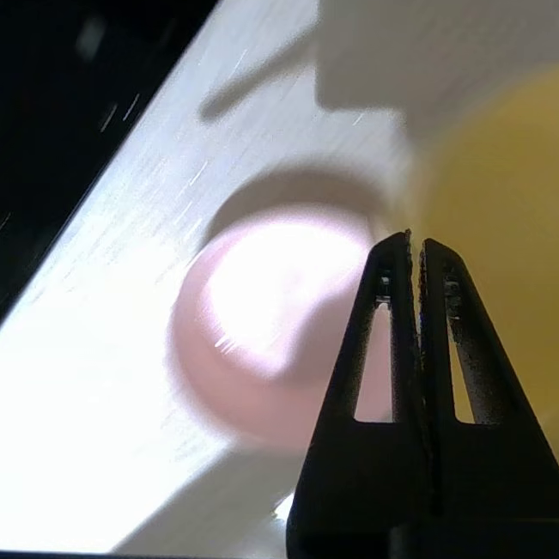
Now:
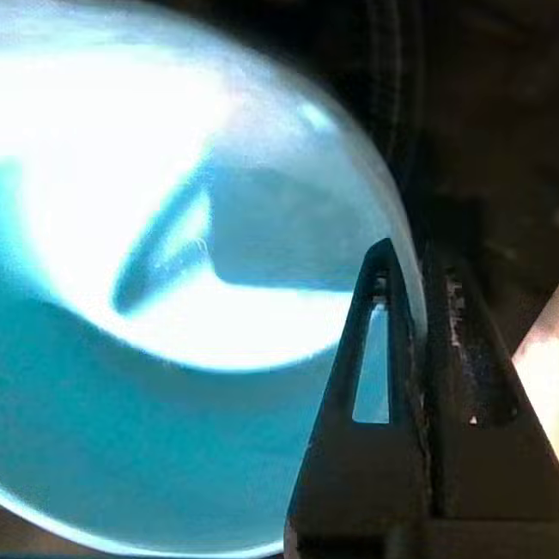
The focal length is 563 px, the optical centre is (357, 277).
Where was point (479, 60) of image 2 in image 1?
out of view
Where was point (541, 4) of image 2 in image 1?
out of view
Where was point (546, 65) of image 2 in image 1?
out of view
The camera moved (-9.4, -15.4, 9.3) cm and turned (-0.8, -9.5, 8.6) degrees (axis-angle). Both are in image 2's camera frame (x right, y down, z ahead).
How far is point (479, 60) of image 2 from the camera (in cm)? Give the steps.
Match in image 1: out of view, so can't triangulate
Depth by eye ≈ 14.4 cm
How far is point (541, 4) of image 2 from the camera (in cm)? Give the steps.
Match in image 1: out of view, so can't triangulate
Depth by eye ≈ 14.0 cm
